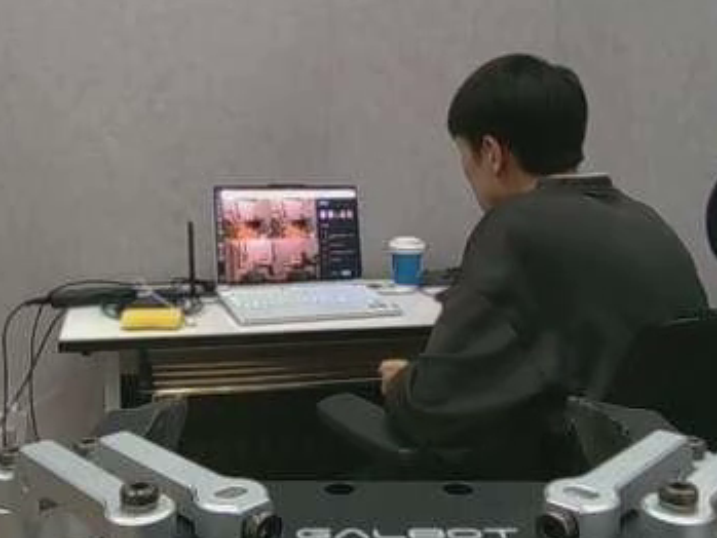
Q1. From the camera's point of view, which is nearer: the spot at pixel (356, 436) or the spot at pixel (360, 354)? Use a full sentence.
A1. In this photo, of the spot at pixel (356, 436) and the spot at pixel (360, 354), the one closer to the camera is the spot at pixel (356, 436).

Q2. Which one's further back, the spot at pixel (46, 196) or the spot at pixel (243, 319)? Use a full sentence.
A2. Ranking the spot at pixel (46, 196) and the spot at pixel (243, 319) by depth, the farther comes out as the spot at pixel (46, 196).

Q3. How far is the spot at pixel (650, 148) from where the picture was taken (m)? Use a full sentence.
A3. The distance between the camera and the spot at pixel (650, 148) comes out to 1.81 m.

Q4. Is the spot at pixel (613, 19) out past 2.8 m from the camera?
A4. Nope

Q5. Estimate the distance between the camera and the spot at pixel (249, 426). Report lengths in m. Use a full sentence.
A5. The spot at pixel (249, 426) is at a depth of 1.64 m.

Q6. What's the 3D distance the spot at pixel (360, 354) to the spot at pixel (243, 319) (m)? Use a full sentence.
A6. Taking depth into account, the spot at pixel (360, 354) and the spot at pixel (243, 319) are 0.26 m apart.

